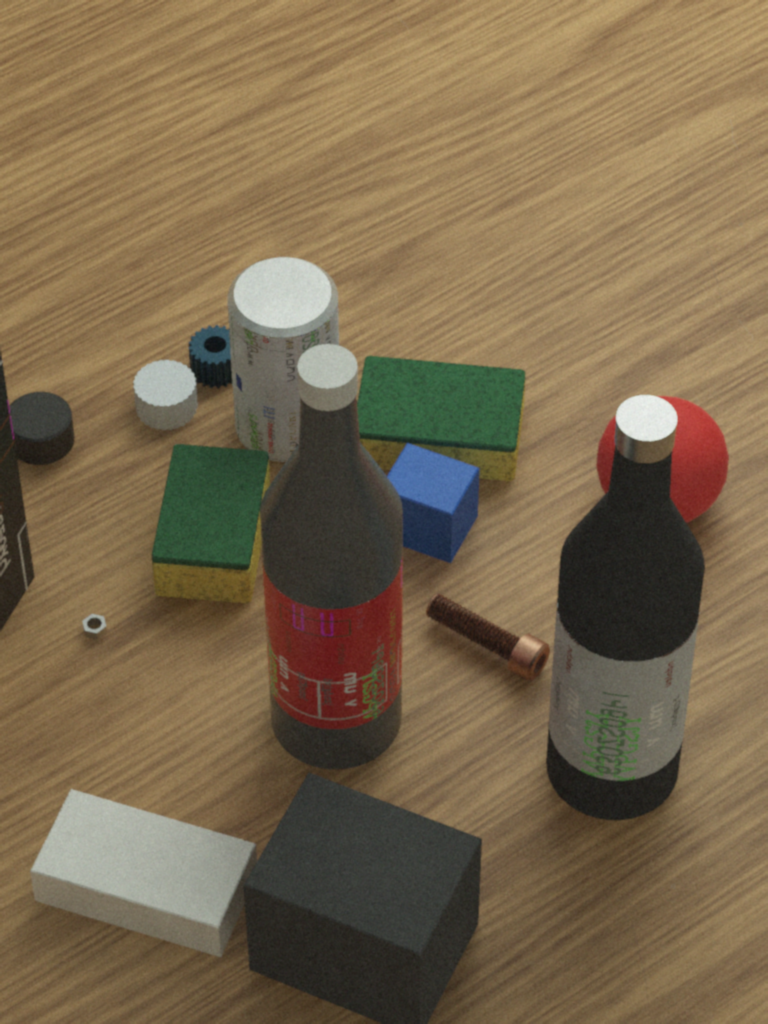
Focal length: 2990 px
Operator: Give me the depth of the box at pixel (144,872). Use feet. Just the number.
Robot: 5.3
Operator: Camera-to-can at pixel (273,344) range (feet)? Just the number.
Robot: 5.8
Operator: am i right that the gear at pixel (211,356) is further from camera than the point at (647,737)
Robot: yes
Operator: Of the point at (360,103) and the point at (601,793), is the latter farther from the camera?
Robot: no
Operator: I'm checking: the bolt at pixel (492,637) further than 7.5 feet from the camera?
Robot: no
